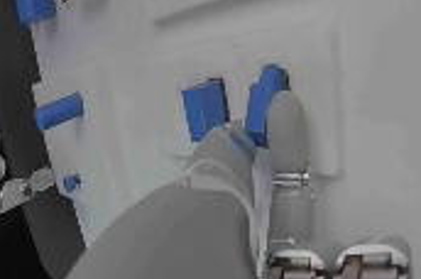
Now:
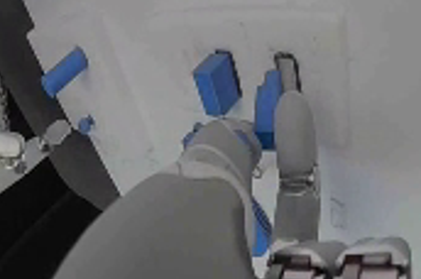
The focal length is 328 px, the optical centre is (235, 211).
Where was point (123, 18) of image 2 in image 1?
[124, 62]
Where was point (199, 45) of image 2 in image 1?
[192, 74]
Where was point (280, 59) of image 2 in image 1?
[272, 69]
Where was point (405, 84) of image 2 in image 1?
[398, 93]
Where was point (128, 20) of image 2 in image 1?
[128, 64]
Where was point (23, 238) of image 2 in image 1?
out of view
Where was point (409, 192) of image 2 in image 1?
[409, 230]
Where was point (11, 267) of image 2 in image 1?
out of view
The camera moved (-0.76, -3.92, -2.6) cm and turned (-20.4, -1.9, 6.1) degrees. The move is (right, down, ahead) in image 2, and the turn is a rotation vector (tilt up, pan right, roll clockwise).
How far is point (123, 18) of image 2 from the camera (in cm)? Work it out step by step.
Same point in image 1: (124, 62)
Lens distortion: too large to triangulate
Depth ≈ 19.9 cm
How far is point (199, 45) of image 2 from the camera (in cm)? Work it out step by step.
Same point in image 1: (192, 74)
Lens distortion: too large to triangulate
Depth ≈ 16.2 cm
